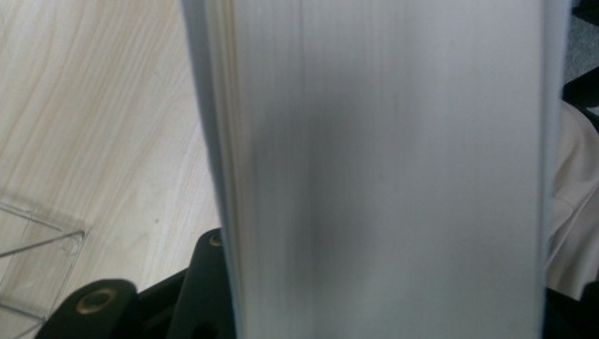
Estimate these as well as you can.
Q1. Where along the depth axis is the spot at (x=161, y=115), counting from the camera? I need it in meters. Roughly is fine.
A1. It's 0.27 m away.

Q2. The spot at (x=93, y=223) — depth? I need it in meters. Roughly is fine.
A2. The depth is 0.26 m.

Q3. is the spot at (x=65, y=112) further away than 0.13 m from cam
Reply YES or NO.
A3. YES

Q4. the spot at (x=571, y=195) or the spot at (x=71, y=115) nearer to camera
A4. It's the spot at (x=71, y=115).

